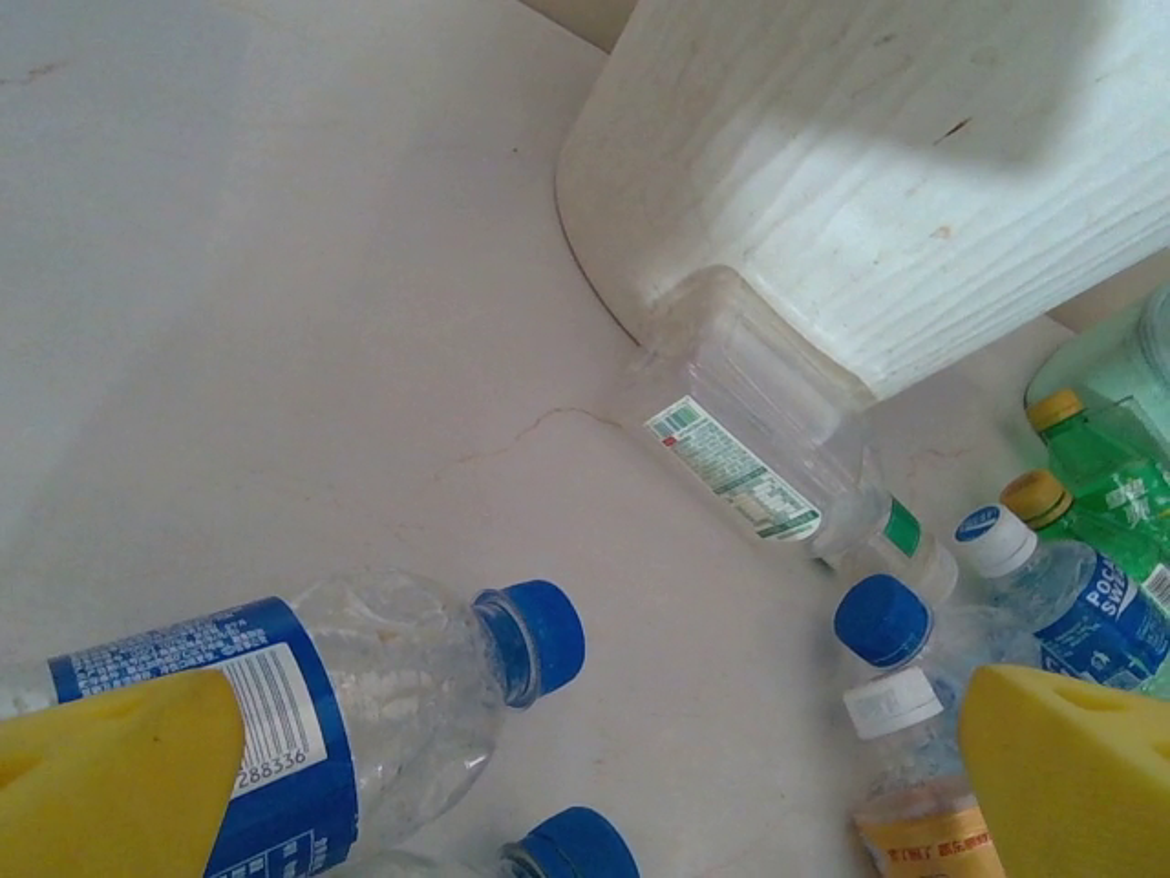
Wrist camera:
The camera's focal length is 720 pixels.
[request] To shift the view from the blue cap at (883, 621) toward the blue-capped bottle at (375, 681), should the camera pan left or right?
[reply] left
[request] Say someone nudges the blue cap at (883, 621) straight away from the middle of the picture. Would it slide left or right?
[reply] right
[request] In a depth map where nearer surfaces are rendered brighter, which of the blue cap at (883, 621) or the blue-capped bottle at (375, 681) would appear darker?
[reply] the blue cap
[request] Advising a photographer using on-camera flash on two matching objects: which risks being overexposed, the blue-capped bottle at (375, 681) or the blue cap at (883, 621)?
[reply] the blue-capped bottle
